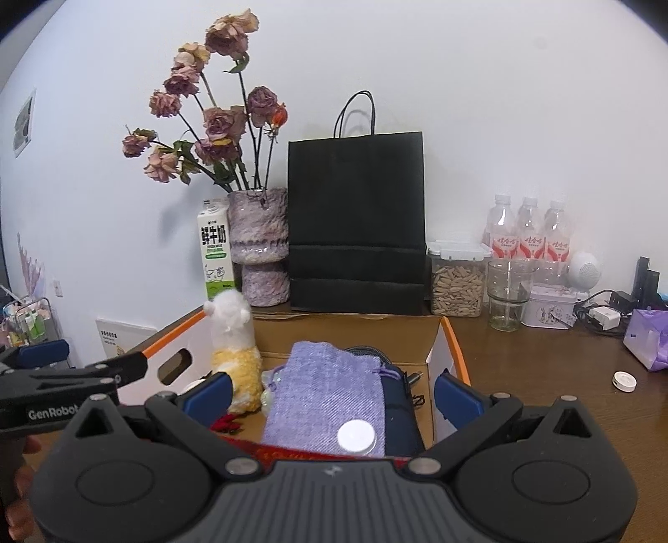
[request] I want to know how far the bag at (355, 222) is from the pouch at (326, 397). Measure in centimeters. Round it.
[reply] about 36 centimeters
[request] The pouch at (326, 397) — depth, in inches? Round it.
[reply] about 10 inches
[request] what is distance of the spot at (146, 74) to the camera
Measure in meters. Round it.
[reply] about 0.63 meters
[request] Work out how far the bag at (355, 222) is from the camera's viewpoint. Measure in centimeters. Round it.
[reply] about 54 centimeters
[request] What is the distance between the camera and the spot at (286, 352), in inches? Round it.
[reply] about 17 inches
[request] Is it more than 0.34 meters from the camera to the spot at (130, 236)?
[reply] yes
